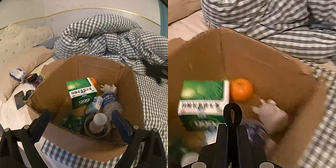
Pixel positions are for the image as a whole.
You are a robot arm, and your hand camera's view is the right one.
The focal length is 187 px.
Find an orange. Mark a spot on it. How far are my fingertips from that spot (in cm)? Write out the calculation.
Where the fingertips would meet: at (233, 133), depth: about 12.9 cm
Orange: at (241, 89), depth: about 39.1 cm
Forward = object depth - fingertip depth = 39.1 - 12.9 = 26.2 cm
Right of the fingertips: about 2.0 cm
Down from the fingertips: about -2.0 cm
Straight-line distance = sqrt(forward^2 + right^2 + down^2) = sqrt(26.2^2 + 2.0^2 + (-2.0)^2) = 26.4 cm
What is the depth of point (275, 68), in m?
0.335
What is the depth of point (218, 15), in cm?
43.5
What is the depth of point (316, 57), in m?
0.452
